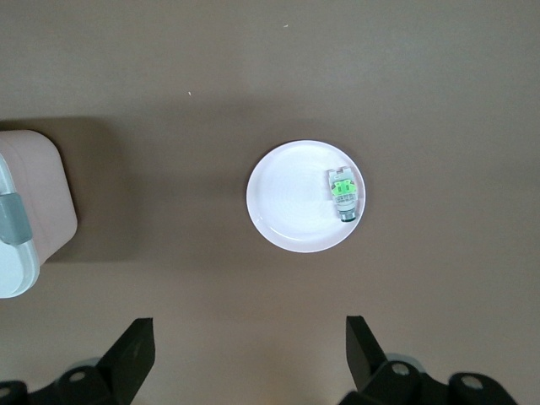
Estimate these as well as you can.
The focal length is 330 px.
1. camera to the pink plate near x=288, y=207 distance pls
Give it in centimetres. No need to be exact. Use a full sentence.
The camera is separated from the pink plate near x=288, y=207 by 53 cm.
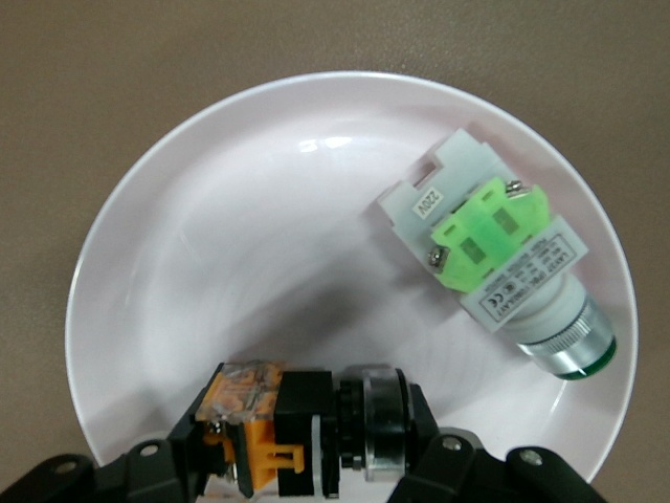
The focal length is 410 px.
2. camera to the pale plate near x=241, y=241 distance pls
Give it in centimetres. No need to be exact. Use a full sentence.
The camera is separated from the pale plate near x=241, y=241 by 14 cm.
